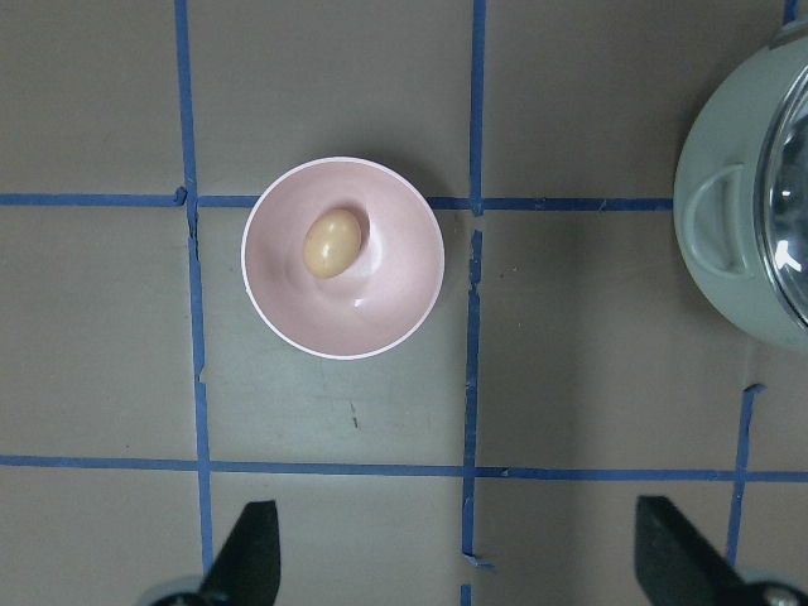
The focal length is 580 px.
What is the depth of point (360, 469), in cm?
52.8
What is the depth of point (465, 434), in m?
0.520
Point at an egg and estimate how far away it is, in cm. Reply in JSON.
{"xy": [332, 243], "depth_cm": 45.6}
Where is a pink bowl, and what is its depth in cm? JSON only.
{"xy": [355, 314], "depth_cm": 48.2}
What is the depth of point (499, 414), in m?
0.516
